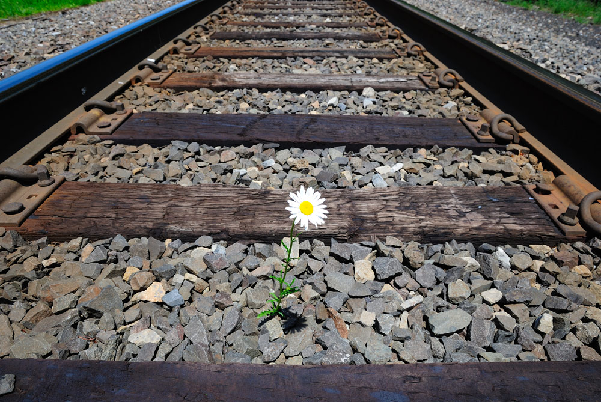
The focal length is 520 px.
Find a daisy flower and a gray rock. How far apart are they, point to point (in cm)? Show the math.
Daisy flower: at (307, 207), depth ≈ 71.2 cm
Gray rock: at (449, 321), depth ≈ 71.7 cm
Offset in the image plane ≈ 25.0 cm
Depth offset = 71.7 − 71.2 = 0.5 cm
Total distance = √(offset in the image plane² + depth offset²) = √(25.0² + 0.5²) = 25.0 cm
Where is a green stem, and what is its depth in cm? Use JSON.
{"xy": [286, 268], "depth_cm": 72.9}
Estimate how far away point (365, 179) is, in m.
1.012
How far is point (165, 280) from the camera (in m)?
0.785
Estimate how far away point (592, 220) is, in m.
0.844
